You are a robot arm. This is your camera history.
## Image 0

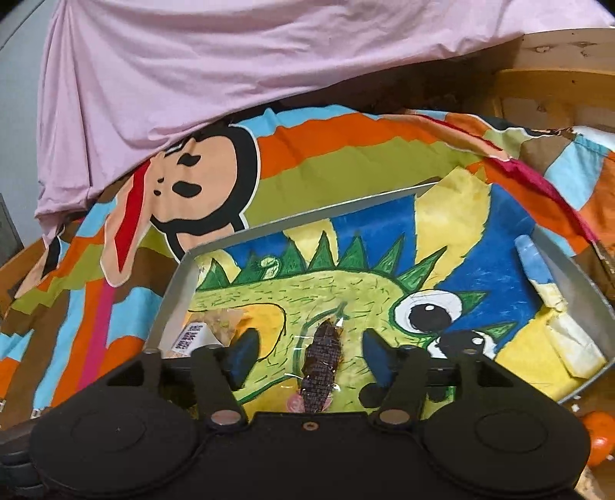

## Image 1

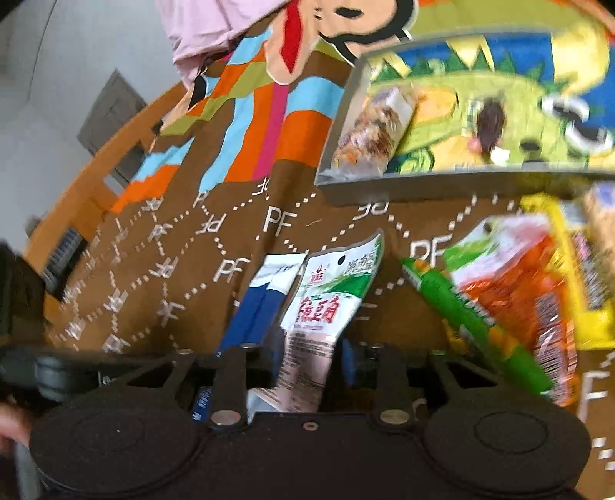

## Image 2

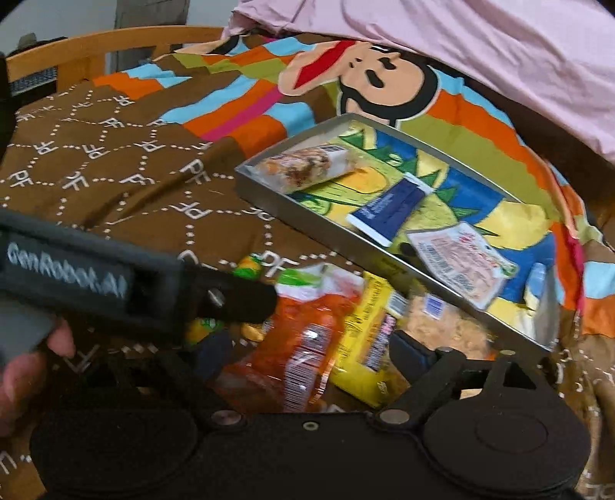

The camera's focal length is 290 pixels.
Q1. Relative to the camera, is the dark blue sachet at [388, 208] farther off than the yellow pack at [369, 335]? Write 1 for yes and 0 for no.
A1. 1

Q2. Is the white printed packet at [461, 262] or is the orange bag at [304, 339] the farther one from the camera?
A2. white printed packet

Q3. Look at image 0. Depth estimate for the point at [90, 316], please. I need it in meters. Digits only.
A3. 0.289

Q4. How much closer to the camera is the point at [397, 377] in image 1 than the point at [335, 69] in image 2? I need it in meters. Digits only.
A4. 0.361

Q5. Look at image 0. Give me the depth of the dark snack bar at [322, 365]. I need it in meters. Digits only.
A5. 0.195

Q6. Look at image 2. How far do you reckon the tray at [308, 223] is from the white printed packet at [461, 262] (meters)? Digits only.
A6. 0.154

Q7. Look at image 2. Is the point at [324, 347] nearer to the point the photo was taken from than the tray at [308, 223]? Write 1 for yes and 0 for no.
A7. 1

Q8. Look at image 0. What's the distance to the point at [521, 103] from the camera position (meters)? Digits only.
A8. 0.343

